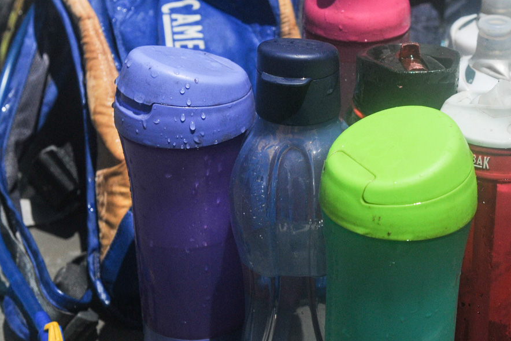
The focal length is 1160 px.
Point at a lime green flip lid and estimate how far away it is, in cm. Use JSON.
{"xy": [400, 176], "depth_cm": 59.9}
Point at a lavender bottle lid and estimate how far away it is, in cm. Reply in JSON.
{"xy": [181, 99], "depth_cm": 66.9}
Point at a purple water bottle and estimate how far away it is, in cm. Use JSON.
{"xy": [184, 208], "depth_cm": 70.1}
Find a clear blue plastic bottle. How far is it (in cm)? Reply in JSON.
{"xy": [285, 235], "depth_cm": 68.5}
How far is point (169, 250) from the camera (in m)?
0.71
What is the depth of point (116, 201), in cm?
80.3
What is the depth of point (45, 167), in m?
0.90
